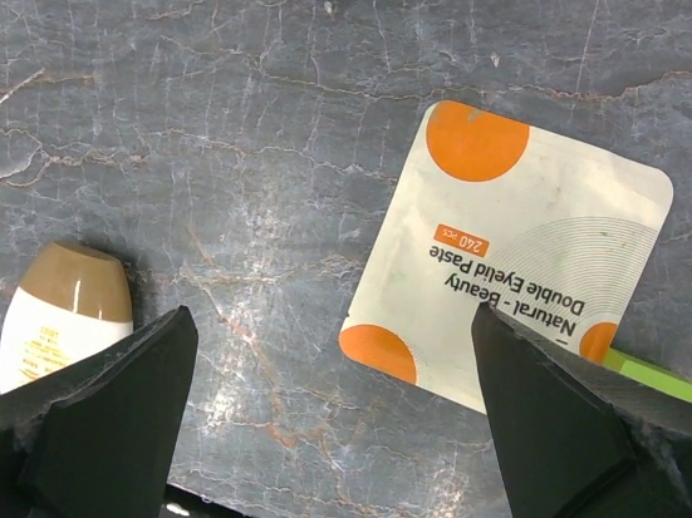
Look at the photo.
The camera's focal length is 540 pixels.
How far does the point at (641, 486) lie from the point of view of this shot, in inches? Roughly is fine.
About 3 inches.
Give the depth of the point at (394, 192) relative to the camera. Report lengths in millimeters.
224 millimeters or so.
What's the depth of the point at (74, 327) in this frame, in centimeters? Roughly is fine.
Approximately 23 centimeters.
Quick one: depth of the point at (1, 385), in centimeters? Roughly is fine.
That's 24 centimeters.
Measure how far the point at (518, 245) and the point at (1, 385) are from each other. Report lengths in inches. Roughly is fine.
The distance is about 9 inches.
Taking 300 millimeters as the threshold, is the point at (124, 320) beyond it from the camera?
Nope
